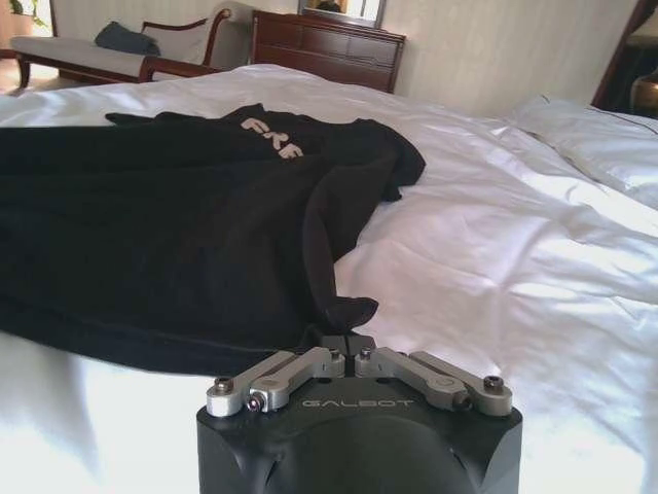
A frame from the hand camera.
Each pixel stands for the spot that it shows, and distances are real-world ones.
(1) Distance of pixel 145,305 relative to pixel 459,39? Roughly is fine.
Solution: 3.65 meters
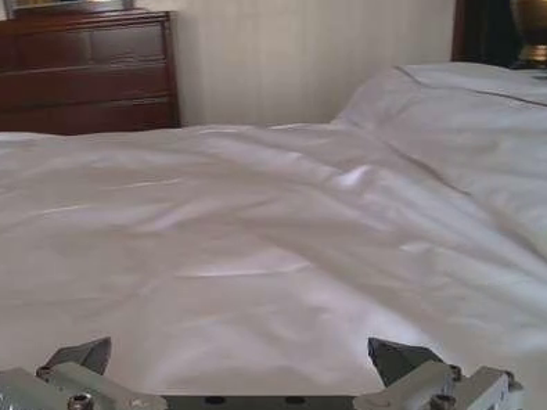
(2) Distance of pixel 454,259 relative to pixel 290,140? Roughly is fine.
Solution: 0.63 meters
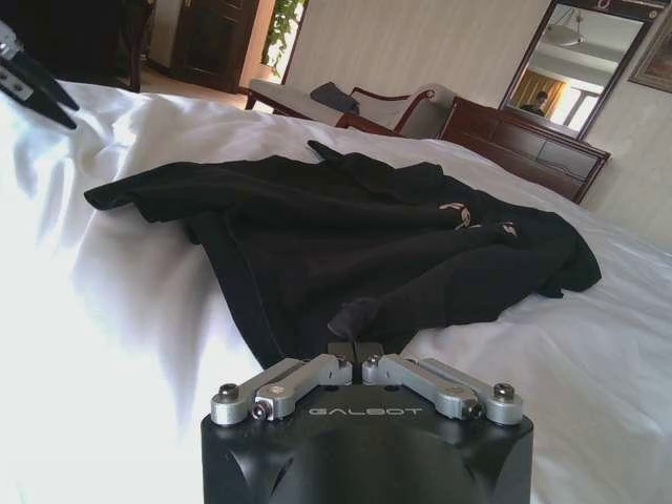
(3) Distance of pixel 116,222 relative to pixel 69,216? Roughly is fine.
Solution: 0.04 meters
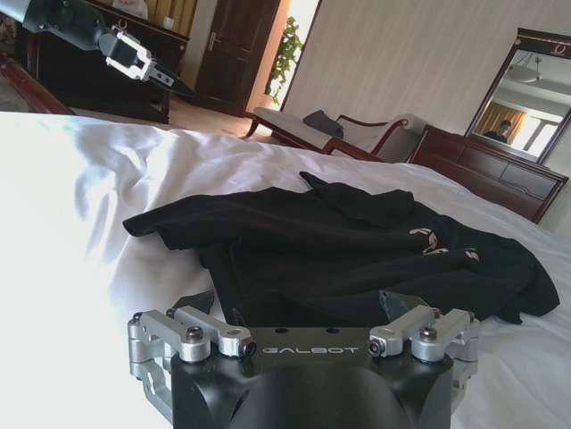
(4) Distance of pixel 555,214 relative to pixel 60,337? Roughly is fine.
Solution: 3.74 meters
